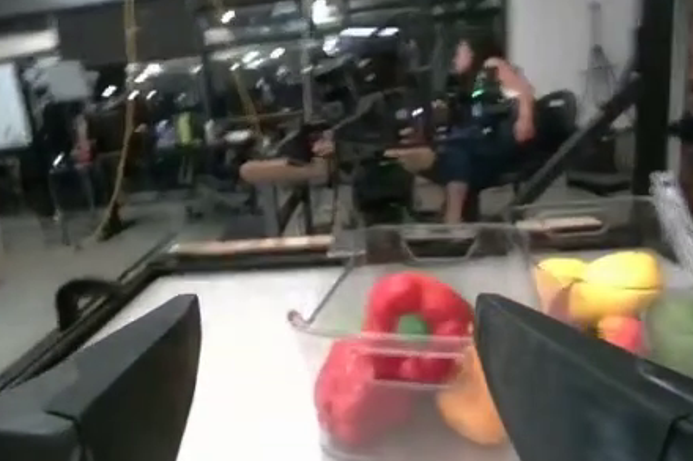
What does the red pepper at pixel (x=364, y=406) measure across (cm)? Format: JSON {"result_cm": 5.7}
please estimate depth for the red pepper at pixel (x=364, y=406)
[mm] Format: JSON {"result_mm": 338}
